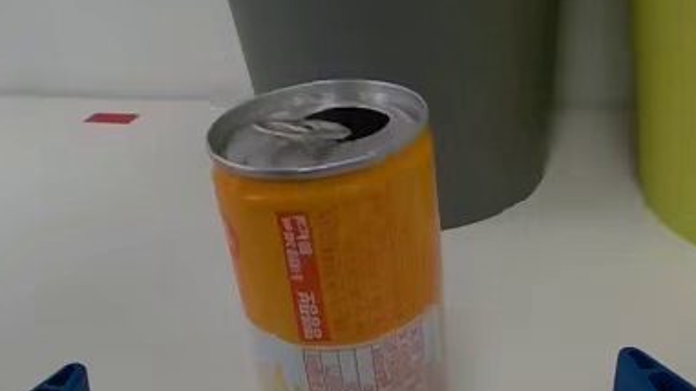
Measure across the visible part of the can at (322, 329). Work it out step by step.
Actual size ≈ 4.7 cm
Edges: (249, 340), (441, 313)
Size in the image = √((441 − 249)² + (340 − 313)²) = 194 px
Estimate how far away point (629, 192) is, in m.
0.378
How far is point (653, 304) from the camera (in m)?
0.297
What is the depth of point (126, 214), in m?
0.421
